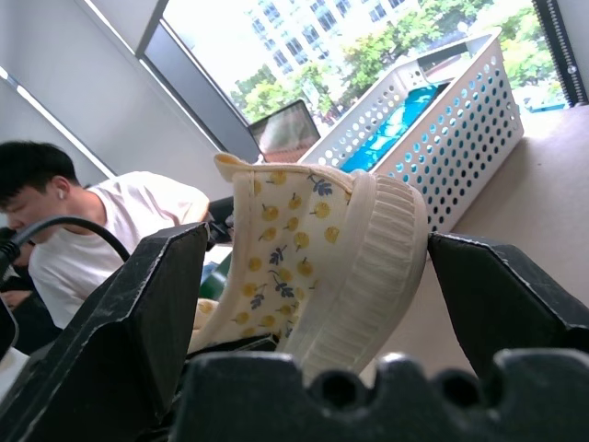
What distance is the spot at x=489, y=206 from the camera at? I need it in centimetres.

Its depth is about 39.7 cm.

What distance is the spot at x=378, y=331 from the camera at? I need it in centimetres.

10.3 cm.

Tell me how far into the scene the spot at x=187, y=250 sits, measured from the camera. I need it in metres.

0.086 m, roughly.

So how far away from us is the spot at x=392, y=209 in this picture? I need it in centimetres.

Approximately 10.5 cm.

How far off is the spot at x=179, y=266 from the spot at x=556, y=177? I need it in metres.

Straight line: 0.412 m.

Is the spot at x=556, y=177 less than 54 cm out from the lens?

Yes

